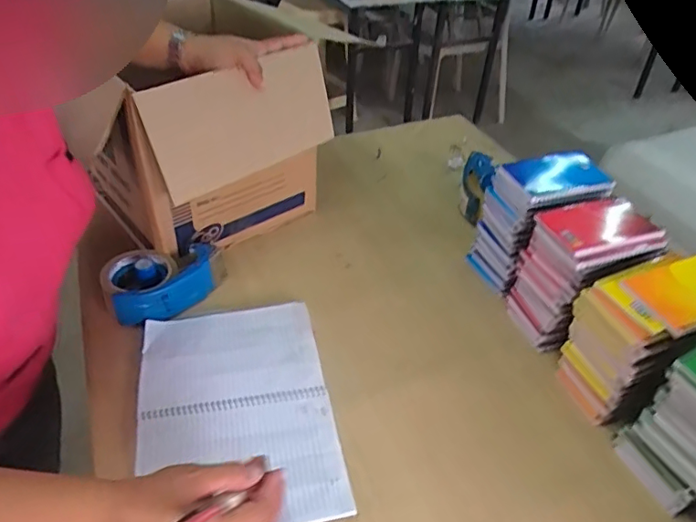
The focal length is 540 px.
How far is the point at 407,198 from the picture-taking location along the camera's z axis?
1.077 meters

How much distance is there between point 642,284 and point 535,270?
0.156 meters

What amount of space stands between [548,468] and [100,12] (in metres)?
0.657

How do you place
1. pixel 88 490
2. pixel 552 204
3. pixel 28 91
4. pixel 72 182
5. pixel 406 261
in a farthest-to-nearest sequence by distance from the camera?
pixel 406 261 → pixel 552 204 → pixel 72 182 → pixel 88 490 → pixel 28 91

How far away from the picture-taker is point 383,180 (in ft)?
3.629

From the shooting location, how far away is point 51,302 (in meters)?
0.568

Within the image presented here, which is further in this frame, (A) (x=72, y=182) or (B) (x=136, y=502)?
(A) (x=72, y=182)

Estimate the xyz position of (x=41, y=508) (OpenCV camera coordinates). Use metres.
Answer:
(-0.233, 0.188, 0.413)

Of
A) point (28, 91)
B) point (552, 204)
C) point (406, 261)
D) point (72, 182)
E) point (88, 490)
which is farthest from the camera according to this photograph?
point (406, 261)

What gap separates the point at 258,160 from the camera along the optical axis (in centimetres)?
79.3

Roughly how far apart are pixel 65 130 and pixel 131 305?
24.0cm

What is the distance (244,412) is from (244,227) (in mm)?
360

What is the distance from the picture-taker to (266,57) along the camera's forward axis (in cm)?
74.4

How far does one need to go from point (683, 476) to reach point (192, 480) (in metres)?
0.484

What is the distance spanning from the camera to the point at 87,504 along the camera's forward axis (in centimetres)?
42.5

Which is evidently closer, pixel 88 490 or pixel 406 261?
pixel 88 490

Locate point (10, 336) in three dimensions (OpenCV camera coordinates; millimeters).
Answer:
(-326, 73, 525)

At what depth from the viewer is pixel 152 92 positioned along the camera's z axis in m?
0.645

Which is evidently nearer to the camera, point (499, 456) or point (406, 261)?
point (499, 456)

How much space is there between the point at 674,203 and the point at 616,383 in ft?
1.320

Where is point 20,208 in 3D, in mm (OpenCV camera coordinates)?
(-281, -45, 467)

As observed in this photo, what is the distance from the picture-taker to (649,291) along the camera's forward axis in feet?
1.962

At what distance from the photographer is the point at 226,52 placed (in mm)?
701
